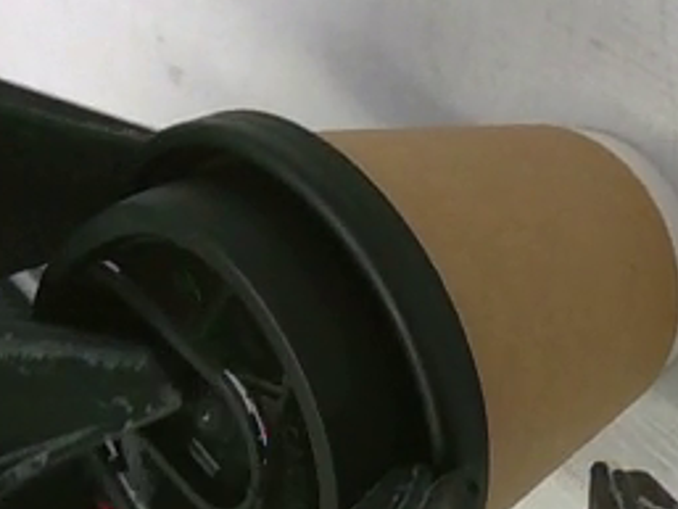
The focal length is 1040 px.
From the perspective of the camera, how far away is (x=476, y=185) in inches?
6.52

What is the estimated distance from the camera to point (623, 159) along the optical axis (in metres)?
0.20

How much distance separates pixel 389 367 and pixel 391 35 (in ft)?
0.48

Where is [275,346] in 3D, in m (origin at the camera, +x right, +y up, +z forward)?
(-0.008, -0.012, 0.142)

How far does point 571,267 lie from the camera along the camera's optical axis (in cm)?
16.9

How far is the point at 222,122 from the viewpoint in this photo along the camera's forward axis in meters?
0.16

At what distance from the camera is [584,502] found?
251mm

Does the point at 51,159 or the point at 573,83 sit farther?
the point at 573,83

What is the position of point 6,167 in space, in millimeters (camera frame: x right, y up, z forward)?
(-59, 15, 203)

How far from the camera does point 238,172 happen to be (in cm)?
15.9

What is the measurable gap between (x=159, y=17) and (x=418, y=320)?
24.4 cm

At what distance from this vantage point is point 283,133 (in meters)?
0.15

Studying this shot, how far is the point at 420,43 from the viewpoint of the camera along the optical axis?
0.859ft

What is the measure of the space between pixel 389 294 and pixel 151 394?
0.05 meters

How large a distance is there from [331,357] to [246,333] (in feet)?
0.05

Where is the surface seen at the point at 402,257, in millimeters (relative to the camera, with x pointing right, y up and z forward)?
(9, 0, 144)

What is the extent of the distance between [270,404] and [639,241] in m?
0.08

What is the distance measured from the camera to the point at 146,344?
16.7cm

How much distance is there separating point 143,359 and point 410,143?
54mm
